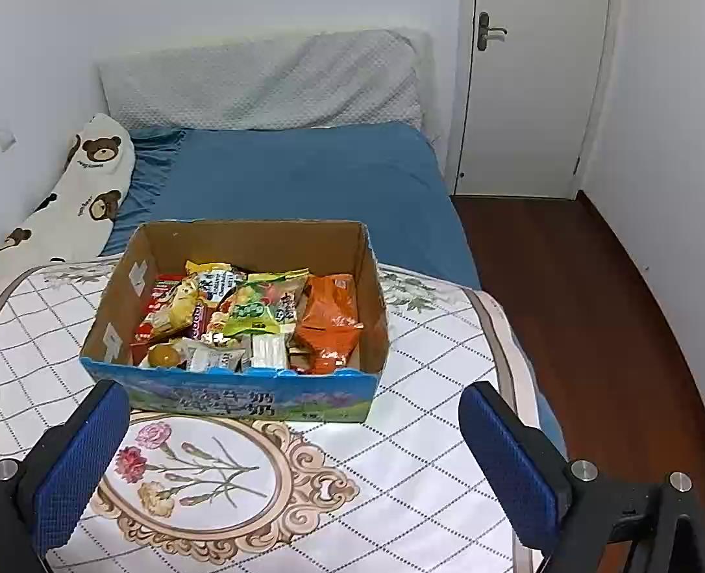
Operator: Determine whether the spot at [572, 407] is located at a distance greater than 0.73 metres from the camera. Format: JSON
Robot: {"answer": true}
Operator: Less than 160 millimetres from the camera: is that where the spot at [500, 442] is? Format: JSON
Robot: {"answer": true}
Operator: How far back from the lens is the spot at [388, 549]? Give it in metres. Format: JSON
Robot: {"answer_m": 0.374}
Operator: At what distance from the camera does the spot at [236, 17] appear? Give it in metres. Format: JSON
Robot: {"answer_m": 1.398}
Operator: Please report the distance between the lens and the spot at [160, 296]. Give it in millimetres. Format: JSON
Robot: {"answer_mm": 549}
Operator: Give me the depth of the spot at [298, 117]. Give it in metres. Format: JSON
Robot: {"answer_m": 1.692}
